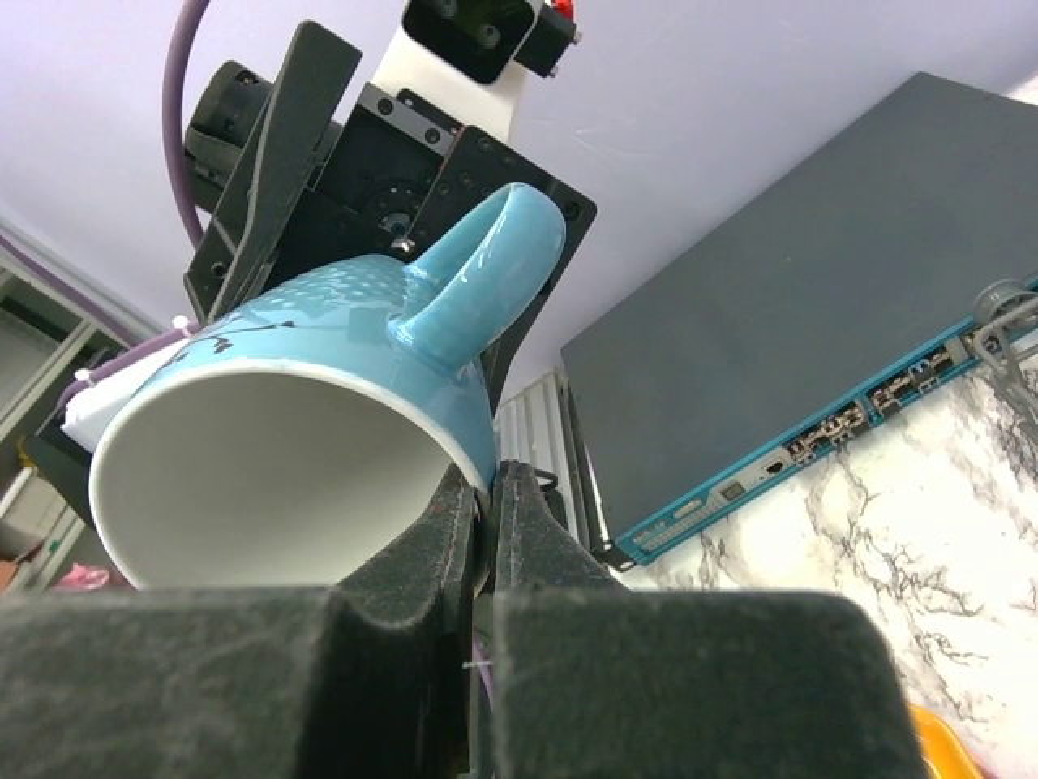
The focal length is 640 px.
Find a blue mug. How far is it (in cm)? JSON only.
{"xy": [304, 429], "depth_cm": 16.7}
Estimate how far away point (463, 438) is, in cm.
12.5
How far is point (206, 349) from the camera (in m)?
0.12
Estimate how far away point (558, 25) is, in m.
0.23
